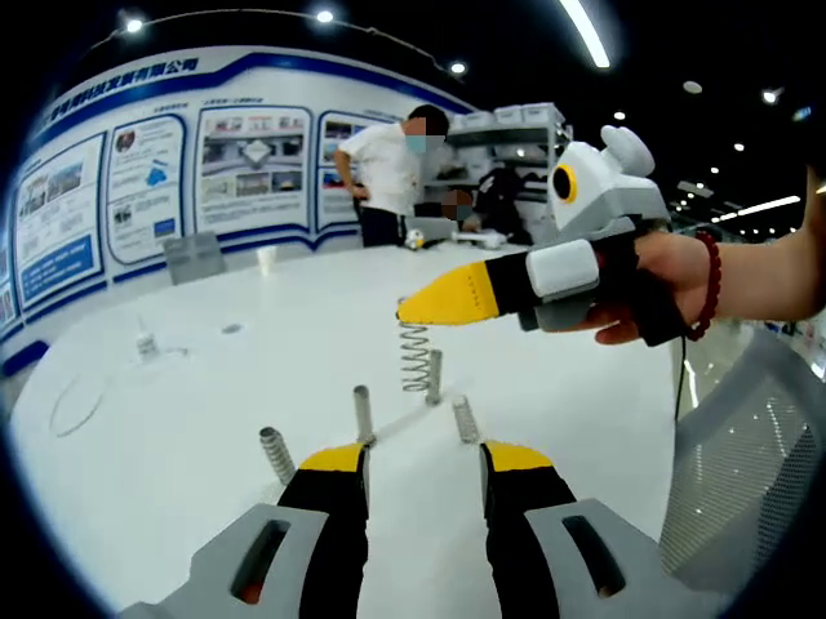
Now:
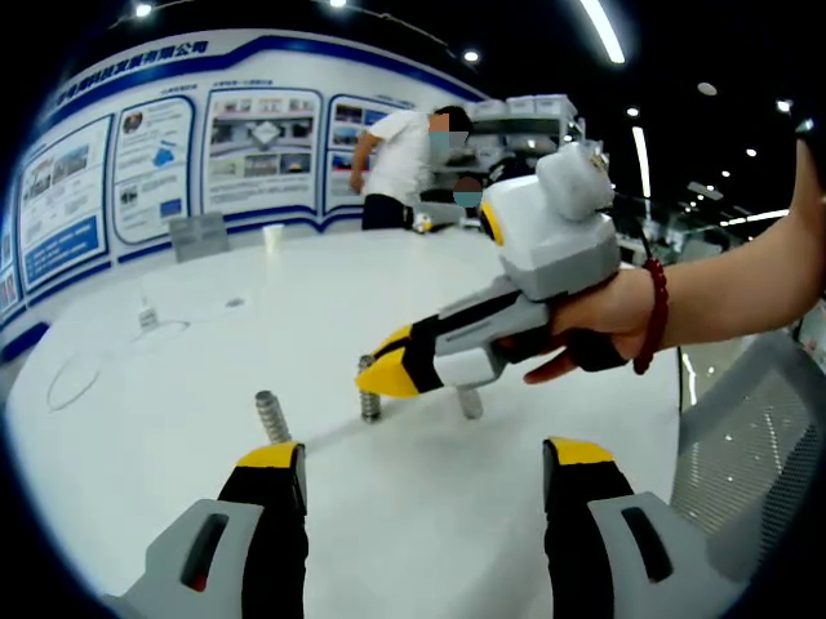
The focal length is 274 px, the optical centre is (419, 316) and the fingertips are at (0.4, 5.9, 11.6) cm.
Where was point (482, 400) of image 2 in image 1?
[476, 423]
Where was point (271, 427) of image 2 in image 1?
[276, 462]
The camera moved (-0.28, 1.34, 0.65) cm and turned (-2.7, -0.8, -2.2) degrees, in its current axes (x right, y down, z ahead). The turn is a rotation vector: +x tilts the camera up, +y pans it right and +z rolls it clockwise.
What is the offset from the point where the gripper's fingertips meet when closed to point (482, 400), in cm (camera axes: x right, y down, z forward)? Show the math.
In image 1: (476, 423)
Lens distortion: too large to triangulate
Estimated depth ≈ 23.8 cm
Right of the camera ≈ 5.8 cm
Down from the camera ≈ 7.8 cm
Offset = (right, down, depth) − fingertips = (5.8, 7.8, 23.8) − (0.4, 5.9, 11.6) = (5.4, 1.9, 12.2) cm
Between the fingers? no
